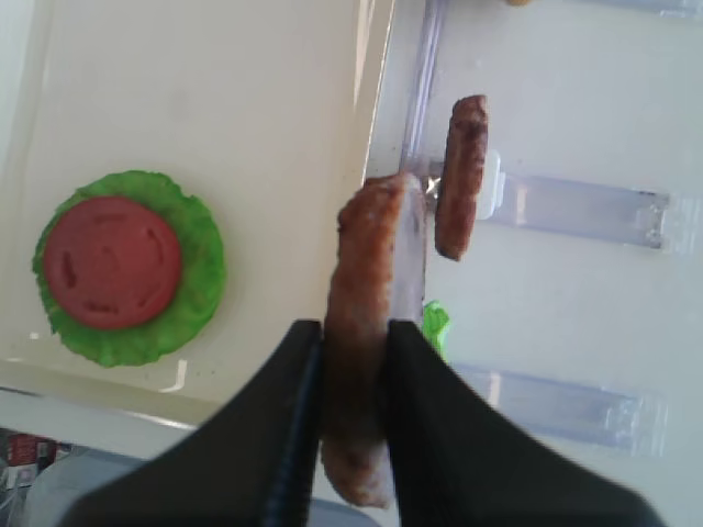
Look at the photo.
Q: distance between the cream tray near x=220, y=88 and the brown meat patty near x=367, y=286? Close to 28 centimeters.
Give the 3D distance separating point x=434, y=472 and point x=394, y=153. Estimated: 29 centimeters.
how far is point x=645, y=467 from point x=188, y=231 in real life Looks like 31 centimeters.
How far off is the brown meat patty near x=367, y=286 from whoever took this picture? Approximately 11 centimeters.
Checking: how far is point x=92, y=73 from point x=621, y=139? Just about 34 centimeters.
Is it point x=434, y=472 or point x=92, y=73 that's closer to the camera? Point x=434, y=472, by the look of it.
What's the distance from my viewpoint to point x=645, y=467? About 33 centimeters from the camera.
